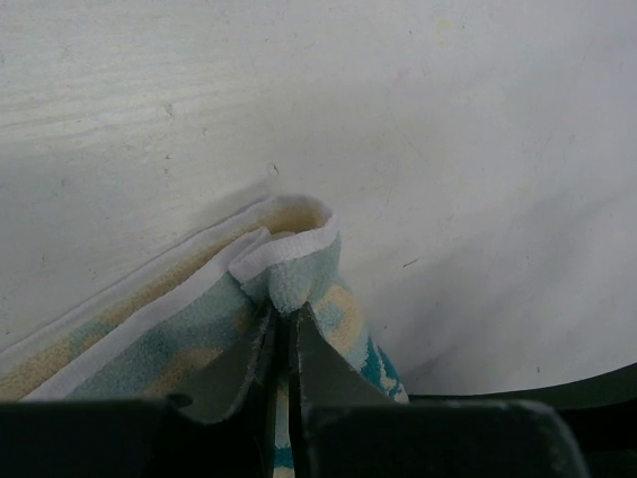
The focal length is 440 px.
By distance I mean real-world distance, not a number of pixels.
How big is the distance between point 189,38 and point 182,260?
7.1 cm

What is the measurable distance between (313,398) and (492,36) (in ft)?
0.698

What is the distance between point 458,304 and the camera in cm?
22.8

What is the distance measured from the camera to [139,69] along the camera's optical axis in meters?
0.131

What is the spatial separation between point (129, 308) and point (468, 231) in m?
0.165

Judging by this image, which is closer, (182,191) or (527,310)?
(182,191)

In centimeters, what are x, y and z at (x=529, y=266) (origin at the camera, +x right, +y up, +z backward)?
(12.5, -1.6, -26.0)

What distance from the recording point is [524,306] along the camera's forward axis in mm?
263

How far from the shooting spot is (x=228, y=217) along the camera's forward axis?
153mm

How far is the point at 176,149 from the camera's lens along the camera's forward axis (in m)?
0.140

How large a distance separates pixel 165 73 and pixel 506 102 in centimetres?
17.6

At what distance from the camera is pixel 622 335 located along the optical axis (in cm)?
34.5

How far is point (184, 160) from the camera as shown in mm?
142

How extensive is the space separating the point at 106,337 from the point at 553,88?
0.262 metres

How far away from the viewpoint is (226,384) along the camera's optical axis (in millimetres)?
81

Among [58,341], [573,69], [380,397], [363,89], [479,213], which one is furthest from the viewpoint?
[573,69]

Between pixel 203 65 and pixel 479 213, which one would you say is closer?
pixel 203 65

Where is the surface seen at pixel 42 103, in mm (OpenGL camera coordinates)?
(-76, 38, -119)

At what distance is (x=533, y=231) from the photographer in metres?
0.259

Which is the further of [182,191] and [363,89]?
[363,89]

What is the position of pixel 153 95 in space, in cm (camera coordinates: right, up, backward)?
(-5.1, 4.5, -13.5)

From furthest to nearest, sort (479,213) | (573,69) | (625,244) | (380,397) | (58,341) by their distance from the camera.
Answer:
(625,244)
(573,69)
(479,213)
(58,341)
(380,397)

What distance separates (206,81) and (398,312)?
12.9 centimetres
